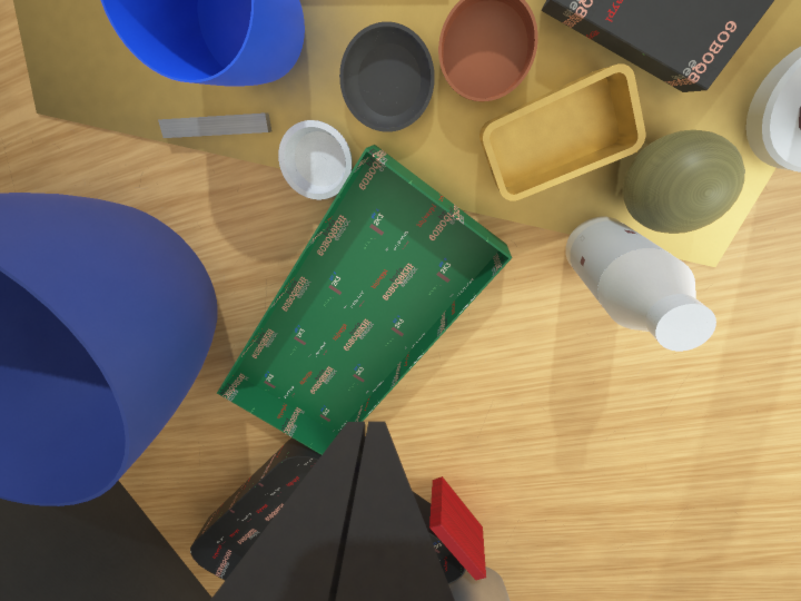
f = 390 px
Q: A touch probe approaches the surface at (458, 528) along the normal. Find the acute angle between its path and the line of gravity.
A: around 90 deg
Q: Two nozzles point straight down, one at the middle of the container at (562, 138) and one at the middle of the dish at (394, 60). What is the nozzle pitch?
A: around 5.3 in
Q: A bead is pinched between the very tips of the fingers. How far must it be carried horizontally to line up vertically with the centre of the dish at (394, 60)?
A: around 4.2 in
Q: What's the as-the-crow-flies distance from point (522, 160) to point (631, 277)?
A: around 5.2 in
